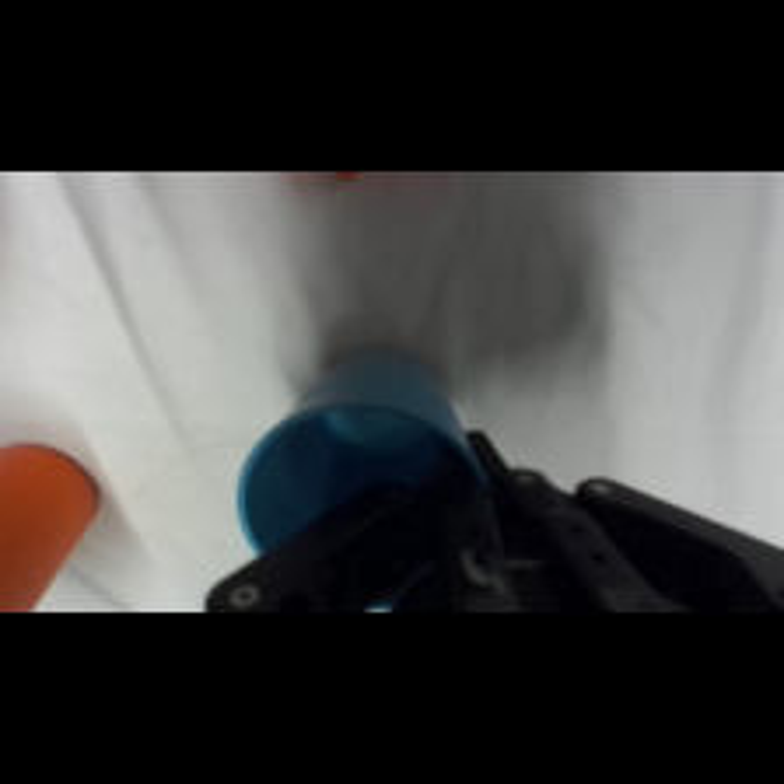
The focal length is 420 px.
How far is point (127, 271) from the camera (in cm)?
18.1
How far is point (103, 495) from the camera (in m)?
0.224
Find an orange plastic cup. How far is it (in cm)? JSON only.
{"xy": [40, 523], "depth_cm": 18.4}
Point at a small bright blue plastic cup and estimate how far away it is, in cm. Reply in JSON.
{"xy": [351, 460], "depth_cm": 19.5}
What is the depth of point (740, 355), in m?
0.195
